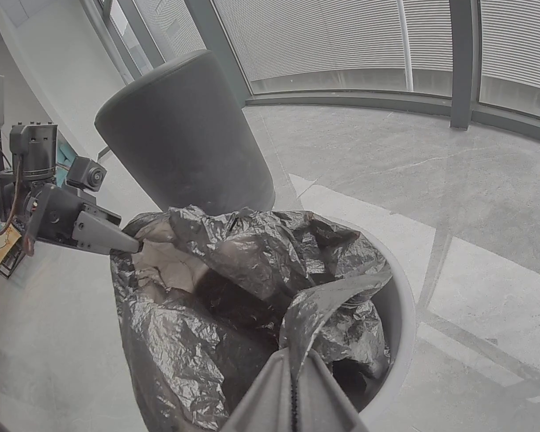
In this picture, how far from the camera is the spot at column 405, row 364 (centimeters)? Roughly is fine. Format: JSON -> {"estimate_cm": 12}
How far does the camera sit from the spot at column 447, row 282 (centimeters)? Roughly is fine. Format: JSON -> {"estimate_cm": 30}
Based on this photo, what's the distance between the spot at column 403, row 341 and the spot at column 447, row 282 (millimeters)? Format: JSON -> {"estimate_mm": 260}
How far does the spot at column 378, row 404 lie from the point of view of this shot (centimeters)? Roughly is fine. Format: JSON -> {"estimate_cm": 10}
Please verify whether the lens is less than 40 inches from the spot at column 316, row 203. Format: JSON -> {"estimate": true}
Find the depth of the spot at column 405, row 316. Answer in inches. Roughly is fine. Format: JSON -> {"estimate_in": 5}
